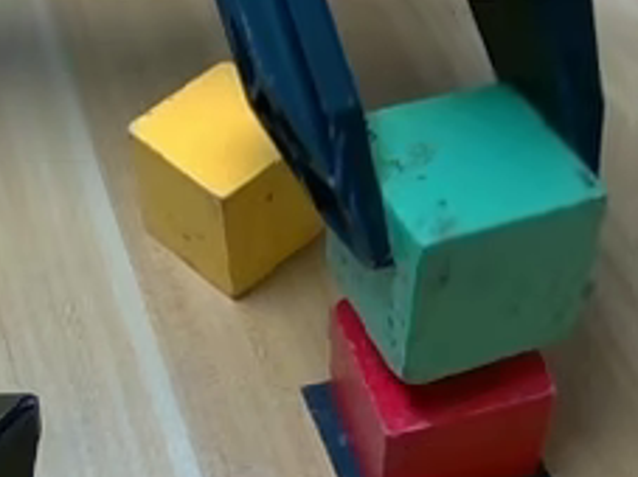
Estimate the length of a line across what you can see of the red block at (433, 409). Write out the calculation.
Real size ≈ 5.0 cm
Endpoints: (338, 409), (552, 409)
Size in pixels = 552 - 338 = 214 px
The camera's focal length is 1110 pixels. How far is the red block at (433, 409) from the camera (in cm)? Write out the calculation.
Depth = focal length · real size / size in pixels = 1110 · 5.0 / 214 = 25.9 cm
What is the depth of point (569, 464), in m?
0.270
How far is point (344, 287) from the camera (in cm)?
24.5
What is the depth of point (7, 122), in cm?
35.2
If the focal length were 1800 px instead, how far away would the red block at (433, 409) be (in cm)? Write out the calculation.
Depth = focal length · real size / size in pixels = 1800 · 5.0 / 214 = 42.1 cm
